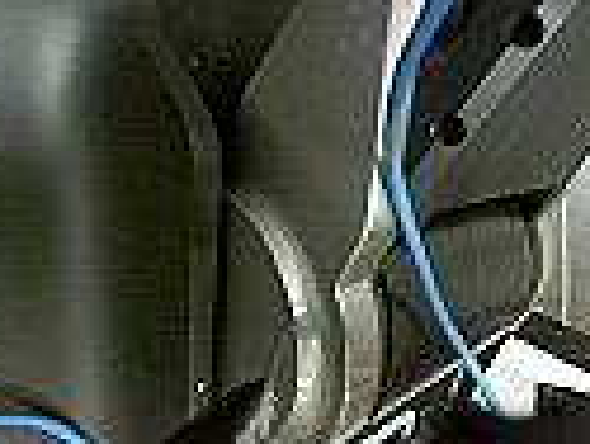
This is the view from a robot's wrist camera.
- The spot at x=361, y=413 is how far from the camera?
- 5.5 inches.
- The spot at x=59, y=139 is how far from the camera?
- 6.0 inches.
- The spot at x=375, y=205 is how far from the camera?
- 4.6 inches.
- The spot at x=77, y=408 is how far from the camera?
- 6.7 inches.
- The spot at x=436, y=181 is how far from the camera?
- 4.6 inches.
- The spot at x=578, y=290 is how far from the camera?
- 53.7 inches.
